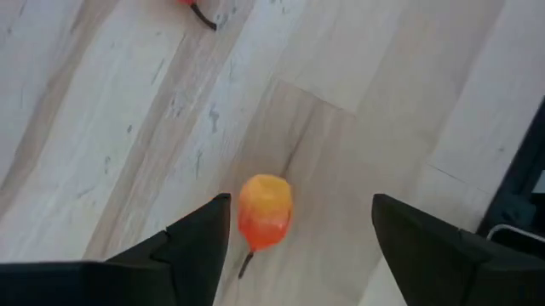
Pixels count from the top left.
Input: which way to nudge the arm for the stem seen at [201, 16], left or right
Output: Left, as far as I can tell.
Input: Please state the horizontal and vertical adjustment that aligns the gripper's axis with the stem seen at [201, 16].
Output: Shift 2 inches to the left and 3 inches up.
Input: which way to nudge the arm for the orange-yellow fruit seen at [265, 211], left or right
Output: Left, as far as I can tell.
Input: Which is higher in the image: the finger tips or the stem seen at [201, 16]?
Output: The stem seen at [201, 16] is higher in the image.
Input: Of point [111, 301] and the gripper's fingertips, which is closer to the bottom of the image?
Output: Point [111, 301] is nearer the bottom of the image than the gripper's fingertips.
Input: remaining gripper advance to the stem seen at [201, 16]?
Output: That'd be 2 inches.
